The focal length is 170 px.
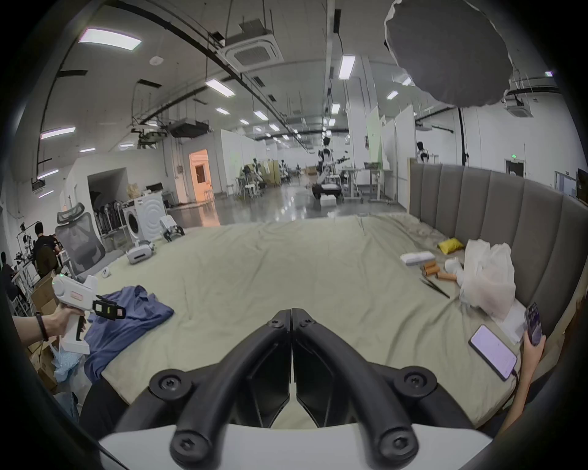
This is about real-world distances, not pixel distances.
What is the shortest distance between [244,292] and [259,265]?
6.39 inches

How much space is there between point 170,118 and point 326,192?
728.3cm

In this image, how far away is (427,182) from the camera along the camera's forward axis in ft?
2.454

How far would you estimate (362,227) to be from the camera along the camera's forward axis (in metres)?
0.889

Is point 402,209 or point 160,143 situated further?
point 160,143

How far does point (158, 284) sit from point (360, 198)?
393.7 centimetres

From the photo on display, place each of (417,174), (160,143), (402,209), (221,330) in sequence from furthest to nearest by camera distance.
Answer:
(160,143) → (402,209) → (417,174) → (221,330)

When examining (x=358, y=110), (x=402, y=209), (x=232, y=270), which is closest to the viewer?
(x=232, y=270)

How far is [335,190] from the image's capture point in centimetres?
392.9

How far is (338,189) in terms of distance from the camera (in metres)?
3.933

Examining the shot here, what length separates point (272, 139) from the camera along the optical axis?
21.402 ft

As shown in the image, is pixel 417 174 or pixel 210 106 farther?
pixel 210 106

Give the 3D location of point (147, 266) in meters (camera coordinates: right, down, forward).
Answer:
(-0.765, 0.160, 0.689)

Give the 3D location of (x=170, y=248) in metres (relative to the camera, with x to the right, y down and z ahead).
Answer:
(-0.754, 0.080, 0.886)

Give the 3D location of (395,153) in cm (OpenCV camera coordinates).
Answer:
(200.8, -162.7, 281.8)

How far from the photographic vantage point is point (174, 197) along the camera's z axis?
6.233 meters

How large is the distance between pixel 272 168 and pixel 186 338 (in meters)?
6.942

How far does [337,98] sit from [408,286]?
7513mm

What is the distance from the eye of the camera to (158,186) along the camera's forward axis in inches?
226.52

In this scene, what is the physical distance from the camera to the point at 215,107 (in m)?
5.662

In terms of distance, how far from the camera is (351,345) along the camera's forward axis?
29.8 cm

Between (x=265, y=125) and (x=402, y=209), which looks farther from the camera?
(x=265, y=125)

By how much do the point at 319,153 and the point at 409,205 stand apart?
344.4cm
